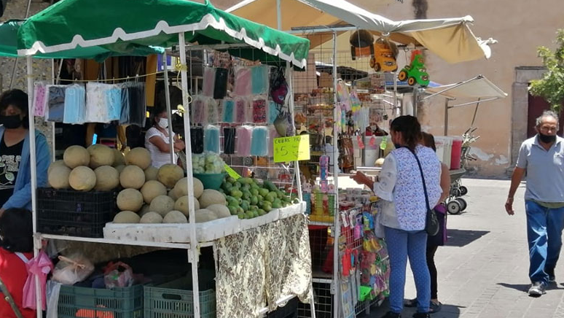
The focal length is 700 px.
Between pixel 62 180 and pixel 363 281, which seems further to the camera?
pixel 363 281

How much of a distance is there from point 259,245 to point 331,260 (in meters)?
1.33

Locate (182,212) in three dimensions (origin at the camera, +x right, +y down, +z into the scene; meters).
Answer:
(-0.60, 0.32, 4.24)

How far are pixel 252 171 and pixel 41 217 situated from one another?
2.00 metres

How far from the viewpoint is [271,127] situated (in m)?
5.37

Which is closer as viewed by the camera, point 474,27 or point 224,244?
point 224,244

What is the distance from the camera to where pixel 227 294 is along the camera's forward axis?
423 centimetres

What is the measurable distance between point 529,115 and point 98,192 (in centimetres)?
2194

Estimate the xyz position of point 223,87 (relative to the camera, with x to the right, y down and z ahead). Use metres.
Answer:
(-0.43, -0.53, 5.19)

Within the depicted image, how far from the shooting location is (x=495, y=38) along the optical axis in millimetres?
23381

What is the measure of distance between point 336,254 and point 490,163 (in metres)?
19.8

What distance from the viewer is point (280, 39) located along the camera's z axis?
476cm

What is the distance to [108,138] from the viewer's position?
22.7 feet

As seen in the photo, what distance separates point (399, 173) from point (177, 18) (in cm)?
255

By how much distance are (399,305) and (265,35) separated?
8.80ft

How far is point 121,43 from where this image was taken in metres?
4.11

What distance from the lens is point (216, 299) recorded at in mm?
4124

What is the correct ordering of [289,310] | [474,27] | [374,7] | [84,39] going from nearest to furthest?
[84,39] < [289,310] < [374,7] < [474,27]

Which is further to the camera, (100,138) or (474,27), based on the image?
(474,27)

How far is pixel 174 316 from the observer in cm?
417

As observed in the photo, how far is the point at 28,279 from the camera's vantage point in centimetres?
447

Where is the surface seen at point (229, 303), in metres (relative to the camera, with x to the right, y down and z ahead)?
(-0.32, 0.87, 4.24)

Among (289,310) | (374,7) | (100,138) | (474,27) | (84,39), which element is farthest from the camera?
(474,27)
